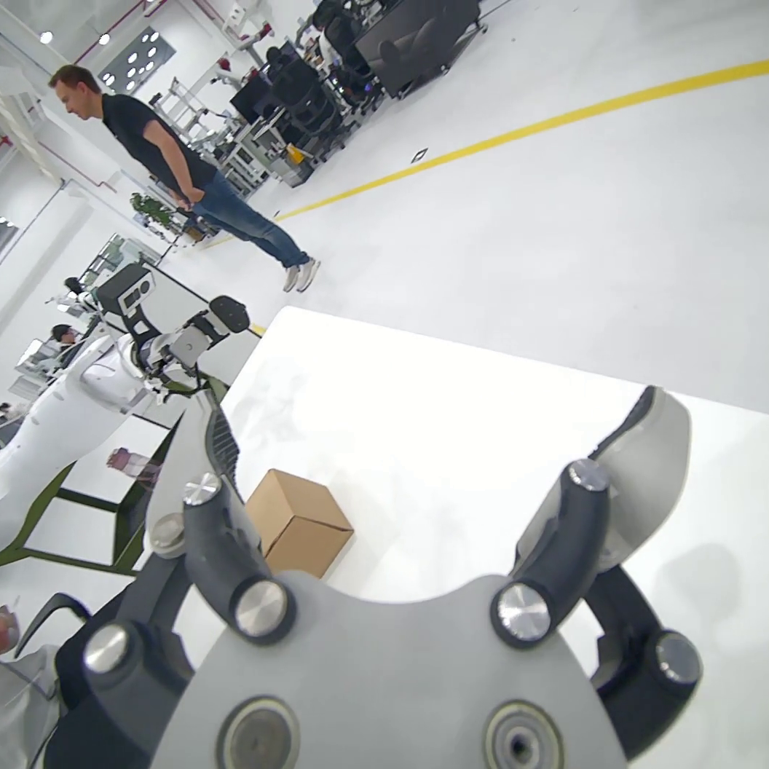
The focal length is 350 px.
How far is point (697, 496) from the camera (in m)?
0.208
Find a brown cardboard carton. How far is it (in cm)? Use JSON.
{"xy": [296, 516], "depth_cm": 32.9}
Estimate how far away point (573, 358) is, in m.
0.990
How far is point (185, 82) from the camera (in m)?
4.879
